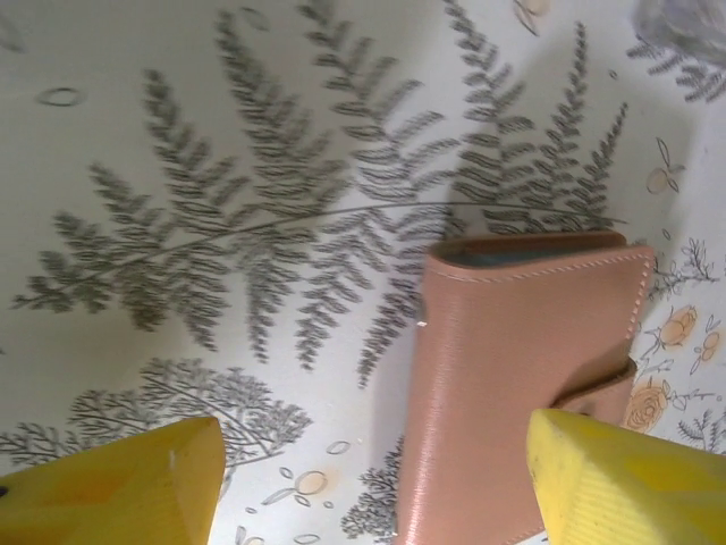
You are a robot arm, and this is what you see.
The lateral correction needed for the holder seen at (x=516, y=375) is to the right.
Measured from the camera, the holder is 12cm away.
